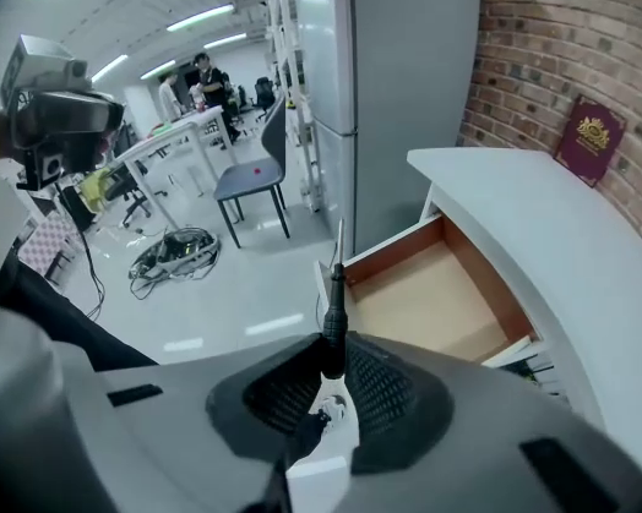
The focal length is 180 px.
Estimate the extra distance from the camera to the surface at column 398, row 256 compared with the screwdriver at column 335, row 294.
A) 296 millimetres
B) 465 millimetres
C) 188 millimetres
D) 731 millimetres

A

Estimate the extra distance from the camera to the surface at column 251, row 164 compared with the surface at column 392, row 154.
A) 234 millimetres
B) 64 millimetres
C) 446 millimetres
D) 123 millimetres

C

Estimate the extra distance from the camera to the surface at column 241, row 290 compared with the surface at column 401, row 101.
A) 579 millimetres
B) 987 millimetres
C) 340 millimetres
D) 200 millimetres

A

the depth at the surface at column 322, row 206?
A) 1234 millimetres
B) 759 millimetres

A

What distance separates the surface at column 273, row 230 from the camera?
A) 1278 millimetres
B) 694 millimetres

A

Give an estimate of the distance between the surface at column 322, row 206 and the surface at column 251, row 164.
A) 188 millimetres
B) 536 millimetres
C) 318 millimetres
D) 904 millimetres

B

How much distance lies between the surface at column 401, row 101 and the screwdriver at column 335, row 294, point to point?
A) 463 millimetres
B) 925 millimetres
C) 654 millimetres

C

